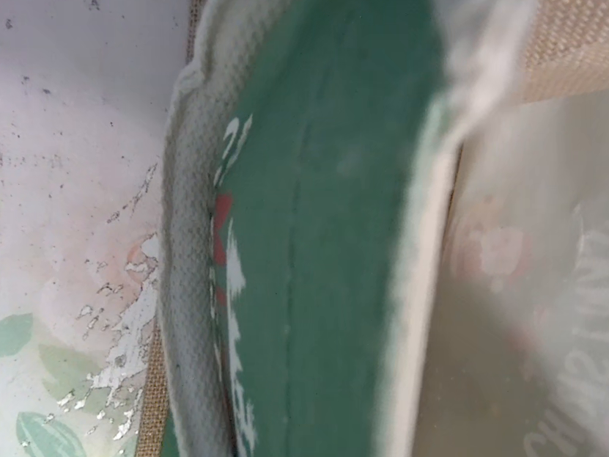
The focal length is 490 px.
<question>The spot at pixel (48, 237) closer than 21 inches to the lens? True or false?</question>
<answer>True.</answer>
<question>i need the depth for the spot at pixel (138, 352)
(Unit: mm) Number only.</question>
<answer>252</answer>
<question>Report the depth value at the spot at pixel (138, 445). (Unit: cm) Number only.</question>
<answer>25.0</answer>
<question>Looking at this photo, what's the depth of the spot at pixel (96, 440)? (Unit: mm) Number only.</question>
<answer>247</answer>
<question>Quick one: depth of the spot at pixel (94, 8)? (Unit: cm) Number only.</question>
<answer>23.7</answer>
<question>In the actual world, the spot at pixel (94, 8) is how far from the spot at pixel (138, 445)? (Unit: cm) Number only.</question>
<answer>20.0</answer>
